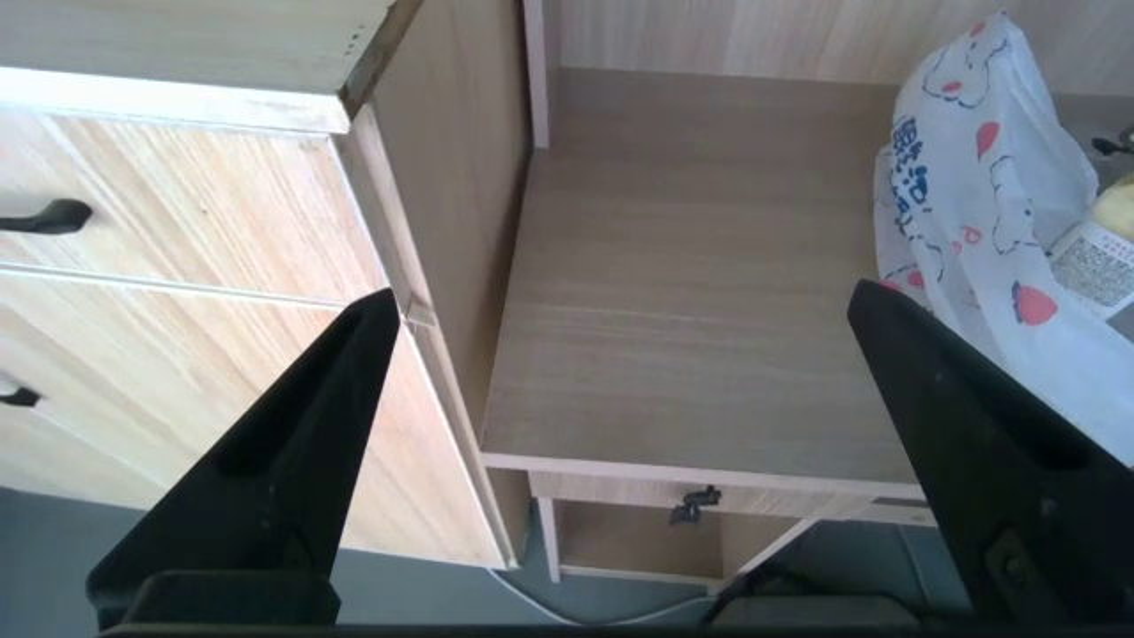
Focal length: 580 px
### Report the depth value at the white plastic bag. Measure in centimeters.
41.4 cm

